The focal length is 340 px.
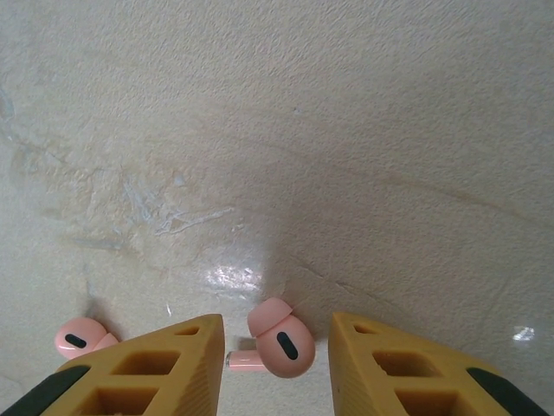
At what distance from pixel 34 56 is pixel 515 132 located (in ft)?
0.48

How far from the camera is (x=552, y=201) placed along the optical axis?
71 mm

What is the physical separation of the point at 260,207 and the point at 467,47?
6.2 cm

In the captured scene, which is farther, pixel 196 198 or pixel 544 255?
pixel 196 198

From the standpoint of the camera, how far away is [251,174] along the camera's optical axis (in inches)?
3.79

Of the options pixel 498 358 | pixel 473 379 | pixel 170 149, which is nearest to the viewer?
pixel 473 379

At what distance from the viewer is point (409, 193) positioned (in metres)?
0.08

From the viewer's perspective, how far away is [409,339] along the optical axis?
0.07 meters

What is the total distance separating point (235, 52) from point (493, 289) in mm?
87

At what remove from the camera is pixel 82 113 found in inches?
4.53

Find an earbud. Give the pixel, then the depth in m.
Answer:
(280, 343), 0.091 m

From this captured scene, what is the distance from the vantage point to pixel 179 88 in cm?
9.9

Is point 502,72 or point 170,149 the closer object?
point 502,72

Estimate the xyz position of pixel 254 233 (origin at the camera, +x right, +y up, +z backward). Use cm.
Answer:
(-0.6, -0.8, -10.0)

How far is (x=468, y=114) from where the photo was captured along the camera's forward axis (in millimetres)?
74

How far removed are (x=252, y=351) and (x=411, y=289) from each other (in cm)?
5.3

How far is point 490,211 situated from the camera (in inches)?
2.99

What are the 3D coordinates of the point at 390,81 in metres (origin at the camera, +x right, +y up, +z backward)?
(0.027, 0.028, -0.078)
